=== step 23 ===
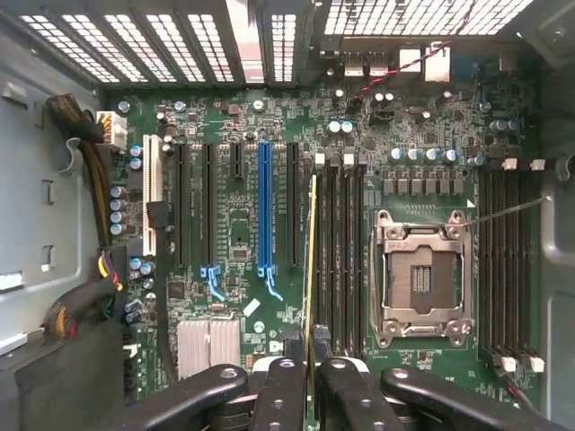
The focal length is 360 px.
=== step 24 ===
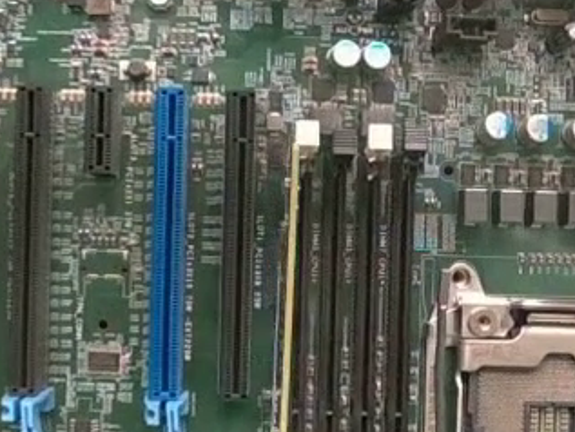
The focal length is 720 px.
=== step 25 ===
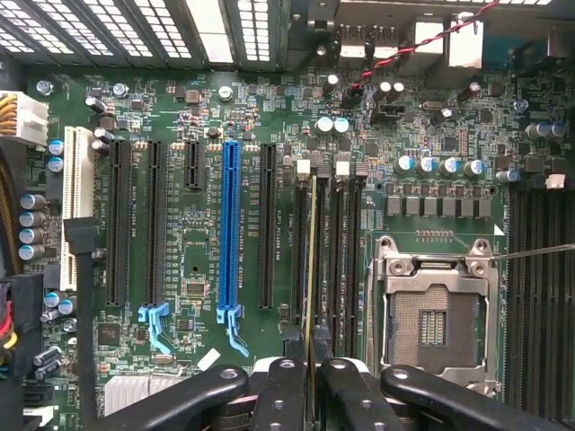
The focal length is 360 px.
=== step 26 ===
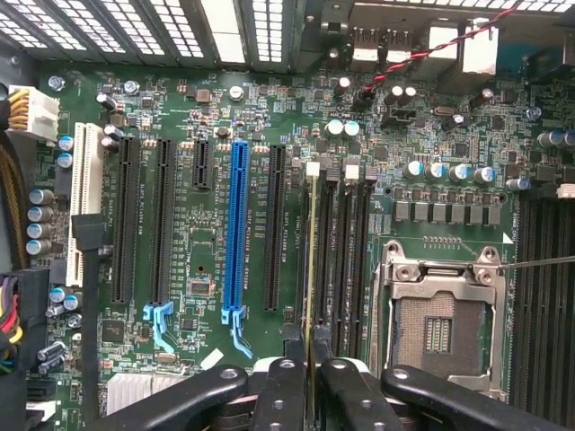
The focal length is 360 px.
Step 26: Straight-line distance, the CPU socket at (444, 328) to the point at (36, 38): 26 centimeters.
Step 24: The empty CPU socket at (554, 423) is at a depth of 22 centimeters.
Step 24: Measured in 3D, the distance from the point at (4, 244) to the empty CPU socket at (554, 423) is 17 centimeters.
